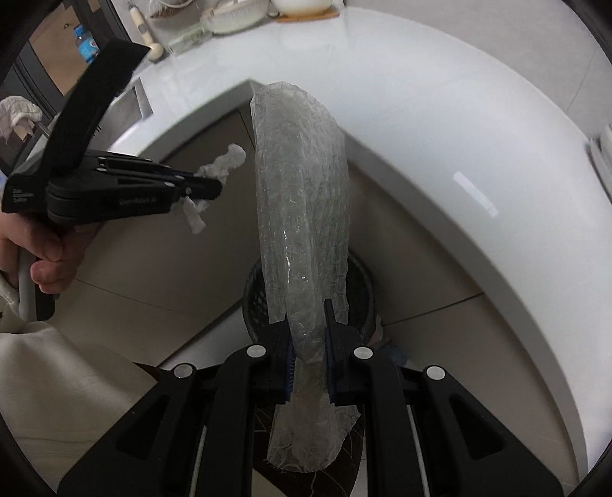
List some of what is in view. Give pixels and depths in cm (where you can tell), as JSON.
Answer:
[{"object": "bin", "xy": [254, 298], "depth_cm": 51.1}, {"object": "wooden board", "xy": [306, 13]}]

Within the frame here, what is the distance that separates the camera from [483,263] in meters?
0.16

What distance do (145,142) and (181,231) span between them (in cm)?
23.2

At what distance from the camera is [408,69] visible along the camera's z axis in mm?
252

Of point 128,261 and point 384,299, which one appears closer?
point 128,261

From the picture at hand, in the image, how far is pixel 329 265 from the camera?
0.445 ft

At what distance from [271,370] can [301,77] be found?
0.33 m

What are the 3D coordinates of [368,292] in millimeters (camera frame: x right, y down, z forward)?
(118, 88, 472)

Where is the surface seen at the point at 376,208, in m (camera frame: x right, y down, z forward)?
(0.087, -0.055, 0.304)

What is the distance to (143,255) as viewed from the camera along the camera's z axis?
1.366 feet

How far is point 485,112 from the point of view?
0.21 m

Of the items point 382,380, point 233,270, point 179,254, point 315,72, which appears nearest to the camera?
point 382,380

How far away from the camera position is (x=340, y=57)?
27.6 cm

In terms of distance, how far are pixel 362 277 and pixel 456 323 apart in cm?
22.8

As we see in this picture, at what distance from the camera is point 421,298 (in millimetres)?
362

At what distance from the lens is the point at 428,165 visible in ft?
0.60

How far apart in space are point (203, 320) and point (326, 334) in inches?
37.40

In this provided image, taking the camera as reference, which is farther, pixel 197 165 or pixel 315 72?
pixel 197 165
